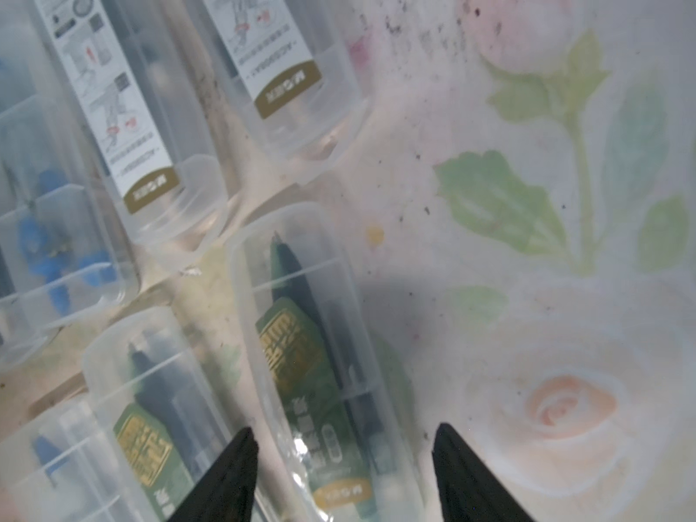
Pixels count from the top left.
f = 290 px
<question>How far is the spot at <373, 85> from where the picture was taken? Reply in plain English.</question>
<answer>The spot at <373, 85> appears at a camera distance of 116 mm.</answer>
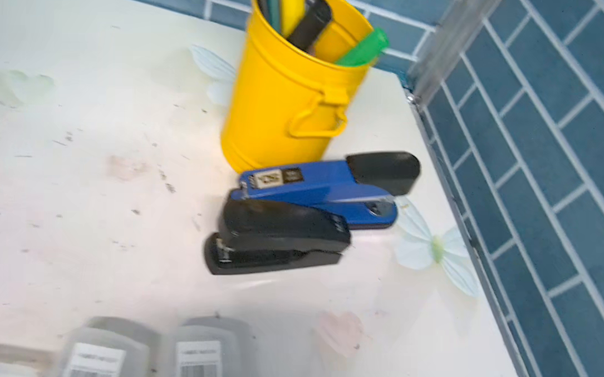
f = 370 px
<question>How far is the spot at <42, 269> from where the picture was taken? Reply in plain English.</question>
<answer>The spot at <42, 269> appears at a camera distance of 215 mm.</answer>
